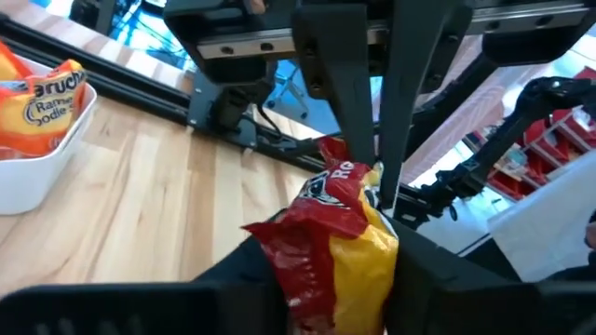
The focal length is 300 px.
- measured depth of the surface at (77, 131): 12.5 inches
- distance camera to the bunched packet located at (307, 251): 2.7 inches
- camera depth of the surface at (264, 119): 25.2 inches
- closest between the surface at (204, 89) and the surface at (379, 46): the surface at (379, 46)
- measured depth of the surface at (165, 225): 14.2 inches
